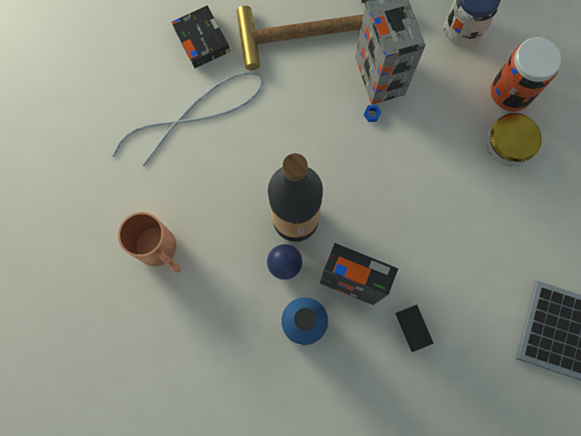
From the viewpoint of this photo, the ball at (284,261) is 96.6 centimetres away.
Relative to the camera, the bottle at (304,321) sits at a depth of 84.3 centimetres.
The camera depth at the jar at (526,73) is 95.1 centimetres.
Point (369,54) has a depth from the camera of 99.4 centimetres.
Seen from the camera, the box at (201,36) lies at a depth of 108.2 centimetres.
Measured from the camera, point (193,192) is 105.0 centimetres away.
Point (496,49) appears at a camera distance of 110.1 centimetres.
The distance from the camera to point (183,114) is 107.5 centimetres.
